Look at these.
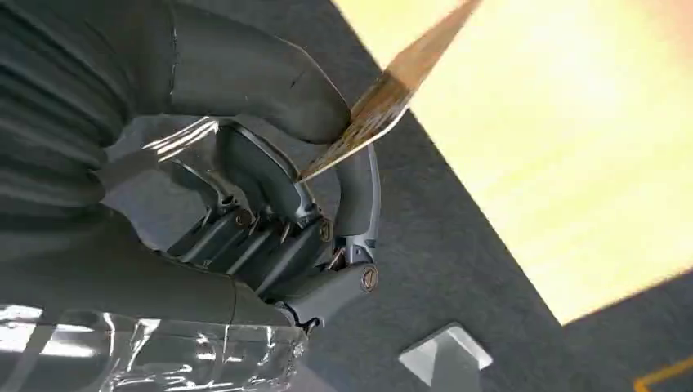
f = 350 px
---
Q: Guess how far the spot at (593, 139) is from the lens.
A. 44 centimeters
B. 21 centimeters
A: A.
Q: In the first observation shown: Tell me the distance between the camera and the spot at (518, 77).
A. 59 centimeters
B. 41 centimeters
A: B.
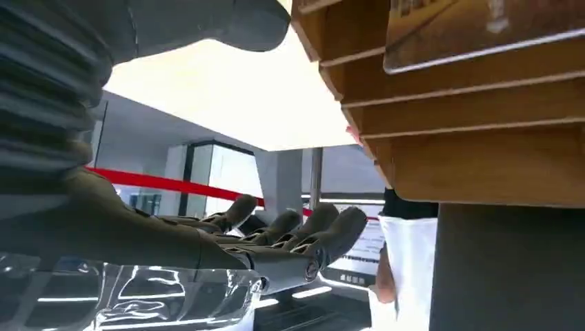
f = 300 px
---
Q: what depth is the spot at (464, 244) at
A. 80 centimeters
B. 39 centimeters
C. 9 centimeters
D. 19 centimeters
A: D.
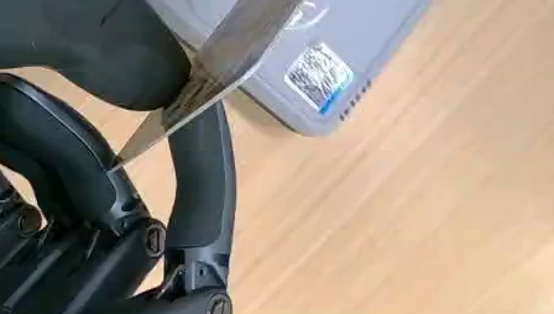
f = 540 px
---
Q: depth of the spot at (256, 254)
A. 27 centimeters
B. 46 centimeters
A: A.
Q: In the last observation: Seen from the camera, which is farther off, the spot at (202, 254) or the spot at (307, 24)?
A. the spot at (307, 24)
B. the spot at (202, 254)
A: A.
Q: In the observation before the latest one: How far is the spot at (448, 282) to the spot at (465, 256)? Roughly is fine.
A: 2 centimeters
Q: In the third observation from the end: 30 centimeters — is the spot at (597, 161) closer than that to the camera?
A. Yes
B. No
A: B.
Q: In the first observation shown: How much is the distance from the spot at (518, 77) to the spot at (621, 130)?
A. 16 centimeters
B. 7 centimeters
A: A.
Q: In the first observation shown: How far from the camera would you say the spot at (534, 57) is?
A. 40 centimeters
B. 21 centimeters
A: A.
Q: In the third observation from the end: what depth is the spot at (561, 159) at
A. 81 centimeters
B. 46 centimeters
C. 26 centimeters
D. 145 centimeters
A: B.
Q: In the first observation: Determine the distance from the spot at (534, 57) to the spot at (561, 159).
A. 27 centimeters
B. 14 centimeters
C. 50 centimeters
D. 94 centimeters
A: B.
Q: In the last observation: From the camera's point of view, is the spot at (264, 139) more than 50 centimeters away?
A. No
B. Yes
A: A.
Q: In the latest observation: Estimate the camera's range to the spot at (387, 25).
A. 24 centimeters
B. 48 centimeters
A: A.
